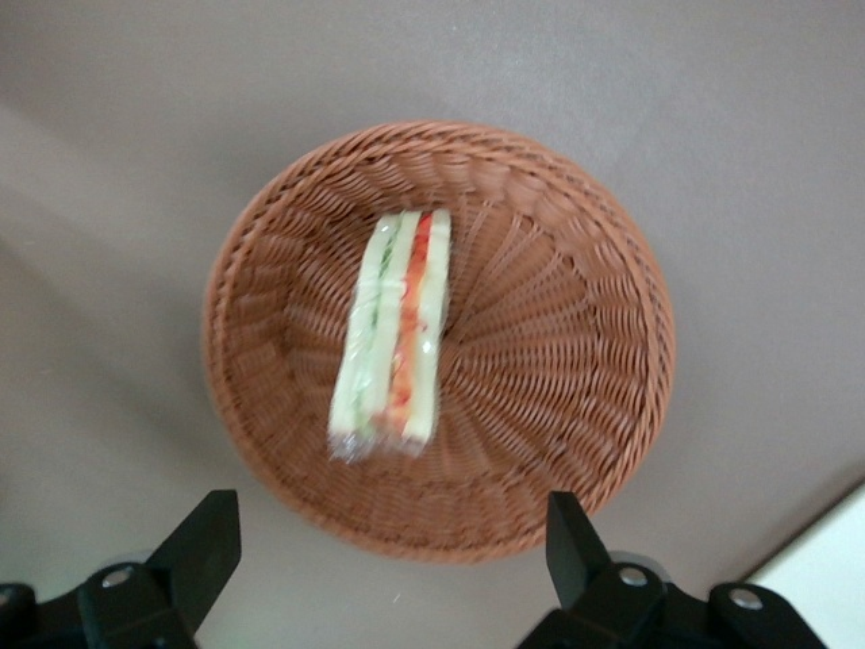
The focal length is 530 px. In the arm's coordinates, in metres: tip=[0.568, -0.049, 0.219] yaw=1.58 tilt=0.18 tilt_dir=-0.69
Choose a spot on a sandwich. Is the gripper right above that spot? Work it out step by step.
Sandwich: at (392, 333)
Spot straight below the gripper: (436, 367)
Gap right in the image ≈ -0.024 m
Gap up in the image ≈ 0.015 m
Image right, in the arm's axes = (cos(yaw), sin(yaw)) = (cos(1.58), sin(1.58)) = (-0.009, 1.000)
Image up, in the arm's axes = (-sin(yaw), cos(yaw)) = (-1.000, -0.009)
Move = gap right × image right + gap up × image up = -0.024 × (-0.009, 1.000) + 0.015 × (-1.000, -0.009) = (-0.015, -0.024) m
Goal = tip + move = (0.568, -0.049) + (-0.015, -0.024) = (0.553, -0.073) m
Distance to move = √((-0.015)² + (-0.024)²) = 0.028 m
Lined up (within 0.02 m)? 0.028 ≥ 0.02, so no
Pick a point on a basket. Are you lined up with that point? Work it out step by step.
Basket: at (568, 338)
Spot straight below the gripper: (436, 367)
Gap right in the image ≈ 0.079 m
Gap up in the image ≈ -0.012 m (measured parallel to the ground, though from here the point appears above the landing spot)
Image right, in the arm's axes = (cos(yaw), sin(yaw)) = (cos(1.58), sin(1.58)) = (-0.009, 1.000)
Image up, in the arm's axes = (-sin(yaw), cos(yaw)) = (-1.000, -0.009)
Move = gap right × image right + gap up × image up = 0.079 × (-0.009, 1.000) + (-0.012) × (-1.000, -0.009) = (0.011, 0.079) m
Goal = tip + move = (0.568, -0.049) + (0.011, 0.079) = (0.579, 0.030) m
Distance to move = √(0.011² + 0.079²) = 0.080 m
Lined up (within 0.02 m)? 0.080 ≥ 0.02, so no
